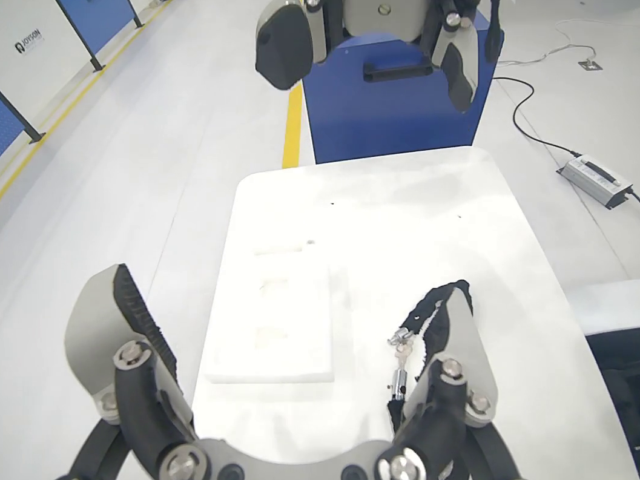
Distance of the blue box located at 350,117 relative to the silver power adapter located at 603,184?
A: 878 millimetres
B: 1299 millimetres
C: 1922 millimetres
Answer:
B
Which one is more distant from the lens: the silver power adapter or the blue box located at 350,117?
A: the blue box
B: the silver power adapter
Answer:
B
